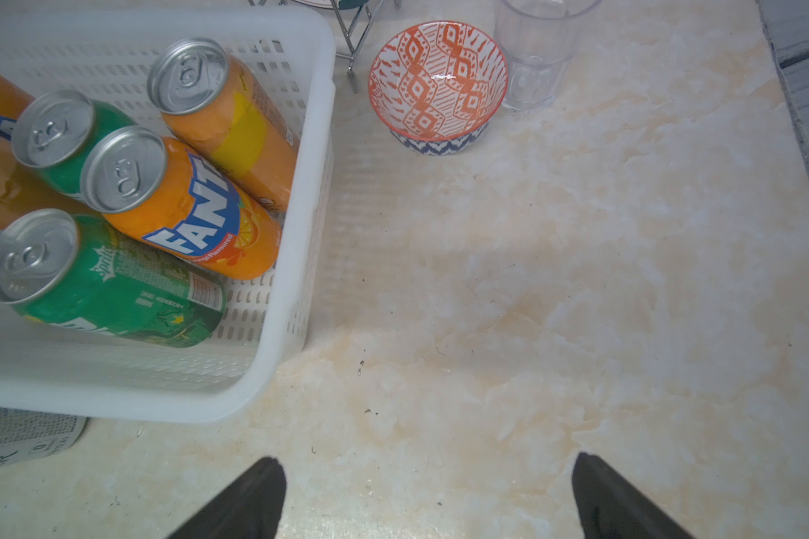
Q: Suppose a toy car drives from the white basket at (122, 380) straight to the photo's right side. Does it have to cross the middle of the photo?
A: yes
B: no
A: A
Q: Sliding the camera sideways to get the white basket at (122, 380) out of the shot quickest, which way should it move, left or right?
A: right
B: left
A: A
